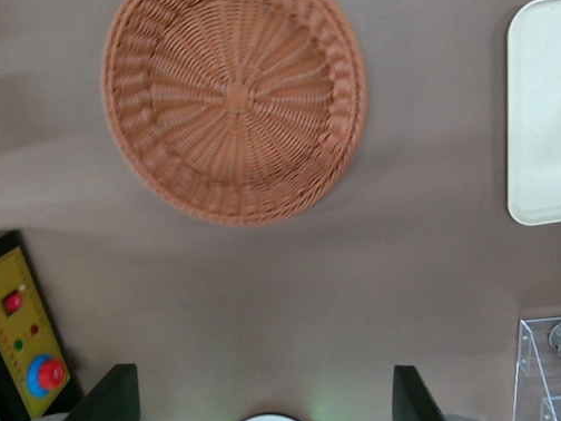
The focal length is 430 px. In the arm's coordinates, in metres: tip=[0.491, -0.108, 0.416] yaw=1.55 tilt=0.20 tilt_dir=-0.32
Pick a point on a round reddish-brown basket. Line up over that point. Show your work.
Round reddish-brown basket: at (235, 92)
Where the gripper would land: (307, 166)
Gap right in the picture ≈ -0.086 m
Gap up in the picture ≈ 0.085 m
Picture right, in the arm's axes = (cos(yaw), sin(yaw)) = (cos(1.55), sin(1.55)) = (0.021, 1.000)
Picture up, in the arm's axes = (-sin(yaw), cos(yaw)) = (-1.000, 0.021)
Move = gap right × picture right + gap up × picture up = -0.086 × (0.021, 1.000) + 0.085 × (-1.000, 0.021) = (-0.087, -0.084) m
New position = tip + move = (0.491, -0.108) + (-0.087, -0.084) = (0.404, -0.192) m
Distance to move = √((-0.087)² + (-0.084)²) = 0.121 m
Lined up before the move (within 0.02 m)? 0.121 ≥ 0.02, so no
